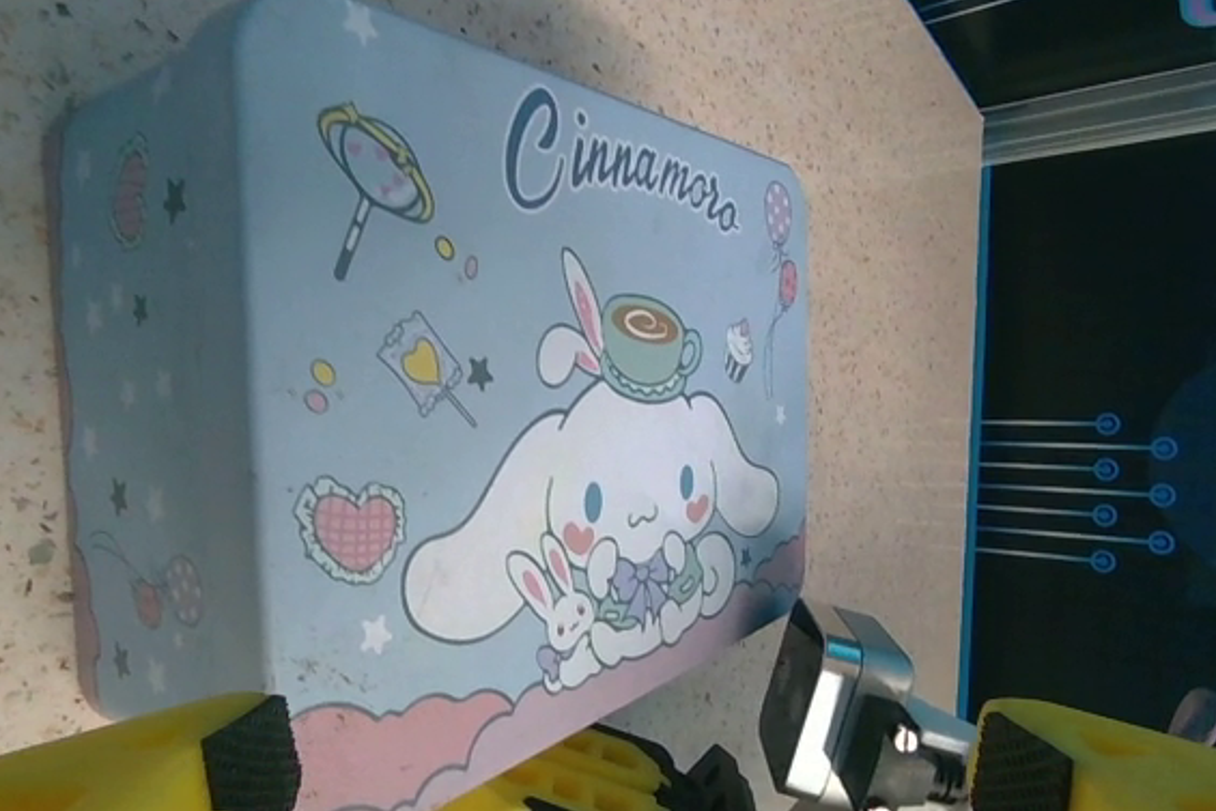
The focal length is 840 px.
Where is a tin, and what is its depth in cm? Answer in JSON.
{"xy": [358, 347], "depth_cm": 12.4}
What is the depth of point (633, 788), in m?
0.212
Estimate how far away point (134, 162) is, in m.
0.133
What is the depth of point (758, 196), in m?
0.215
